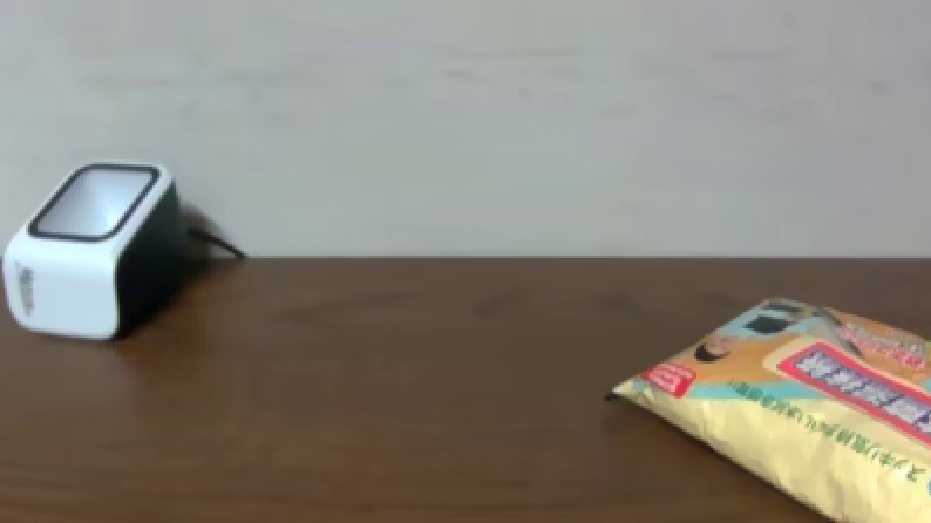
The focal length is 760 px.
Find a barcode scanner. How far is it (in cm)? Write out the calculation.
Pixel: (94, 249)
Opposite edges: (11, 316), (179, 199)
Apparent size = √((179 − 11)² + (316 − 199)²) = 205 px
Physical size ≈ 13.8 cm
Distance = focal length × physical size ÷ apparent size = 760 × 13.8 ÷ 205 = 51.2 cm
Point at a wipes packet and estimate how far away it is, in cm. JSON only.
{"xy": [901, 458], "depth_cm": 32.3}
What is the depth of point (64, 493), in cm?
38.0
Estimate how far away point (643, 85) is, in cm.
53.5
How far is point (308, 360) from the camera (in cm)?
48.5
